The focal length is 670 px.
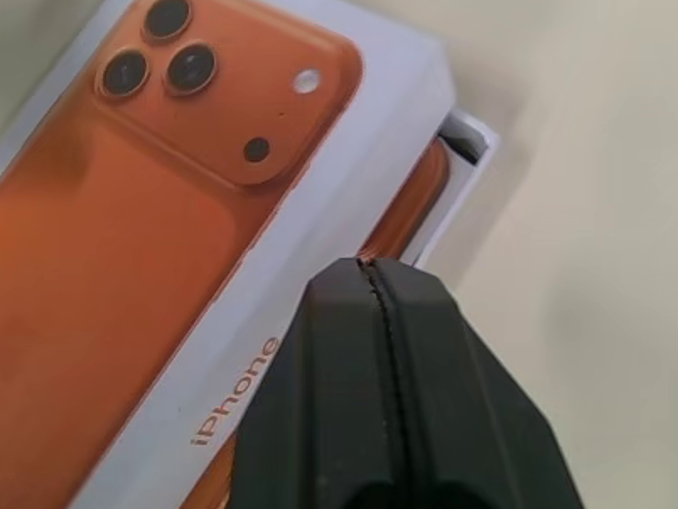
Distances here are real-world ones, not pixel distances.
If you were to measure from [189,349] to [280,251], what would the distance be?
0.027 m

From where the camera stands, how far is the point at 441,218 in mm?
166

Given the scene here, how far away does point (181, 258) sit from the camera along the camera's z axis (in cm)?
14.2

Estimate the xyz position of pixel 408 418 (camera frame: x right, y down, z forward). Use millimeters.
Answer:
(7, 15, 63)

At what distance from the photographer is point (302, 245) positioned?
0.139 meters

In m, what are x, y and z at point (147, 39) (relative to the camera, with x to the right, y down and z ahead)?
(-0.049, -0.055, 0.167)

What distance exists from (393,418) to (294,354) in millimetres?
13

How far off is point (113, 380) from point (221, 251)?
35mm

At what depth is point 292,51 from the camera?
0.506 ft

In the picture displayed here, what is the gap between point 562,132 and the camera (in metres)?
0.176

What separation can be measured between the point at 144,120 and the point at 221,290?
2.04 inches

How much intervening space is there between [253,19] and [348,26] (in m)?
0.024

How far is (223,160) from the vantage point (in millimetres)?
148

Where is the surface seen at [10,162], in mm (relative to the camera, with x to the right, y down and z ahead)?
(-84, -24, 166)

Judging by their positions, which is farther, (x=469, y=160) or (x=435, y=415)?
(x=469, y=160)

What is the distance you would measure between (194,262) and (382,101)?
0.054 meters

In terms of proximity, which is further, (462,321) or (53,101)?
(53,101)

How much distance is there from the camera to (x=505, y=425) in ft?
0.210

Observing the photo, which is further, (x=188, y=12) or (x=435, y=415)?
(x=188, y=12)

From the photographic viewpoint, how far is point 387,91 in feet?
0.480

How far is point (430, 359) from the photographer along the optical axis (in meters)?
0.068
